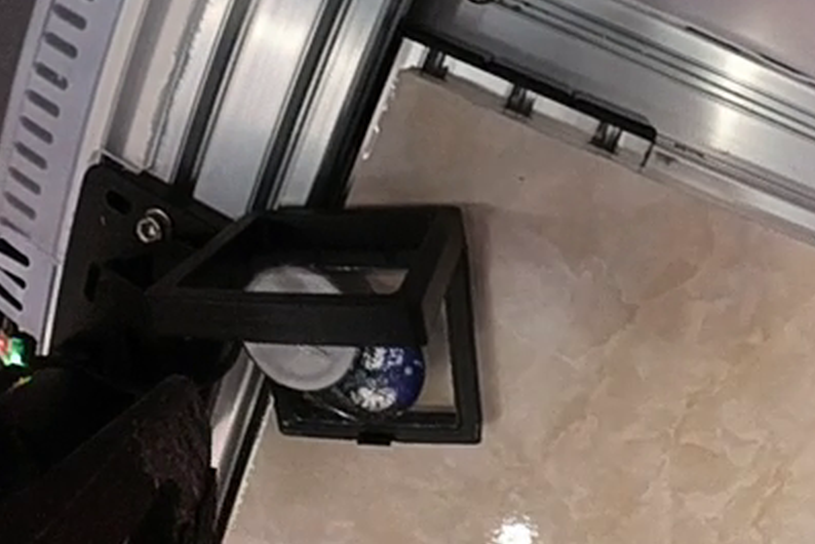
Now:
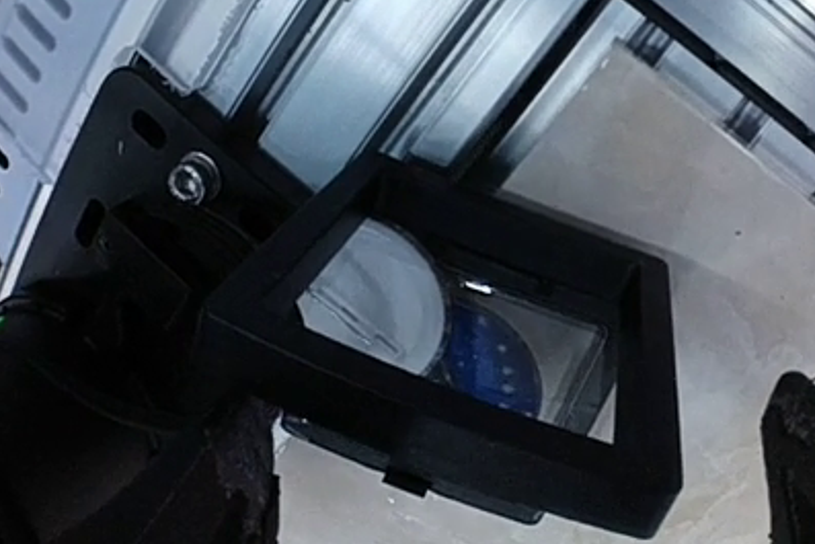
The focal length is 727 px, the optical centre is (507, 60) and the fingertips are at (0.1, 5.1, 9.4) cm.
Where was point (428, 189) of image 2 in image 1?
[293, 220]
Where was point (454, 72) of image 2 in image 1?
[307, 118]
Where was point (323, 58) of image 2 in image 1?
[220, 128]
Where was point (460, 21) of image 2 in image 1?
[300, 82]
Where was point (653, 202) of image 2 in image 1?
[452, 172]
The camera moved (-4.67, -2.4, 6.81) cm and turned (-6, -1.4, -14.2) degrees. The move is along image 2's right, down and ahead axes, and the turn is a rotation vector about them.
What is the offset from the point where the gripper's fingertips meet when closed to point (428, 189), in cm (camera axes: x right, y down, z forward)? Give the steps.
Match in image 1: (293, 220)
Lens distortion: too large to triangulate
Depth by eye ≈ 14.6 cm
Right of the camera = (x - centre x) * depth / focal length = (428 - 507) * 14.6 / 727 = -1.6 cm
Down from the camera = (y - centre y) * depth / focal length = (189 - 60) * 14.6 / 727 = 2.6 cm
From the fingertips = (right, down, depth) - fingertips = (-1.6, 2.6, 14.6) - (0.1, 5.1, 9.4) = (-1.7, -2.5, 5.2) cm
Between the fingers? no
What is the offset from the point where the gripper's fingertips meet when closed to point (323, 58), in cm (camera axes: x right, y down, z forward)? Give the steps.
Match in image 1: (220, 128)
Lens distortion: too large to triangulate
Depth by eye ≈ 15.9 cm
Right of the camera = (x - centre x) * depth / focal length = (323 - 507) * 15.9 / 727 = -4.0 cm
Down from the camera = (y - centre y) * depth / focal length = (58 - 60) * 15.9 / 727 = 0.0 cm
From the fingertips = (right, down, depth) - fingertips = (-4.0, 0.0, 15.9) - (0.1, 5.1, 9.4) = (-4.1, -5.1, 6.5) cm
Between the fingers? no
